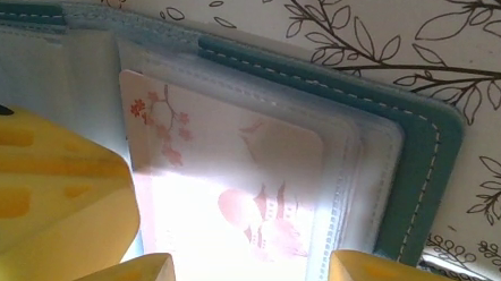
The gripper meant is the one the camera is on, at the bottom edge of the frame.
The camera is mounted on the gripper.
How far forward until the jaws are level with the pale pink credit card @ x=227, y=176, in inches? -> 1.0 inches
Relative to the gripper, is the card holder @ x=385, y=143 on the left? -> nope
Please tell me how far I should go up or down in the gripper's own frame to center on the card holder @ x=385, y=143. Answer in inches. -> up 1.1 inches
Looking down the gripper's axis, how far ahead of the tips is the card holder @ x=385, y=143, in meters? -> 0.006 meters
